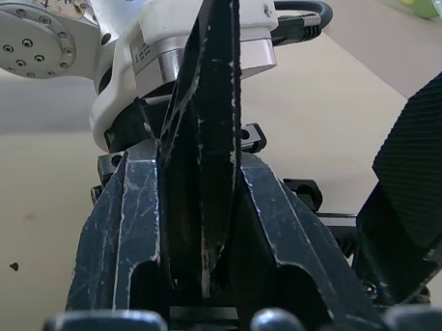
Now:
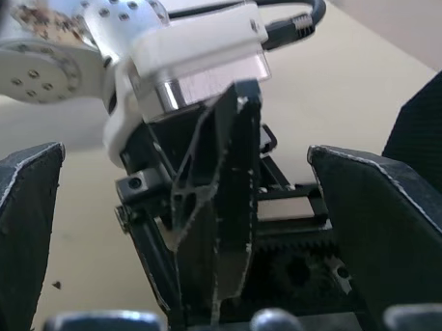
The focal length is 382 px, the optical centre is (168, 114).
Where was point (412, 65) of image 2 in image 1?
[390, 93]
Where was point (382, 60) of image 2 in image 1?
[363, 85]
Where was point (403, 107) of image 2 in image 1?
[409, 98]
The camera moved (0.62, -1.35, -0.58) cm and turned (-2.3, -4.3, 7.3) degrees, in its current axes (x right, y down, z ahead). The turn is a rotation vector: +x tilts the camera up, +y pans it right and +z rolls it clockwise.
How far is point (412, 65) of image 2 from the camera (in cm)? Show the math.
Match in image 1: (390, 93)
Lens distortion: small
With the camera's turn undone = (390, 93) rotated by (2.3, 4.3, -7.3) degrees = (425, 45)
Disparity in y = 45 - 65 = -20 px
Pixels from centre = 45 - 114 = -69 px
Depth = (focal length * move down - pixels from centre * move ahead) / disparity = (382 * (-1.35) - (-69) * (-0.58)) / (-20) = (-515.7 - 40.02) / (-20) = -555.72 / (-20) = 27.8 cm
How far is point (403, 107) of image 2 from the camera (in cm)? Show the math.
Match in image 1: (409, 98)
Lens distortion: small
With the camera's turn undone = (409, 98) rotated by (2.3, 4.3, -7.3) degrees = (447, 47)
Disparity in y = 47 - 107 = -60 px
Pixels from centre = 47 - 114 = -67 px
Depth = (focal length * move down - pixels from centre * move ahead) / disparity = (382 * (-1.35) - (-67) * (-0.58)) / (-60) = (-515.7 - 38.86) / (-60) = -554.56 / (-60) = 9.2 cm
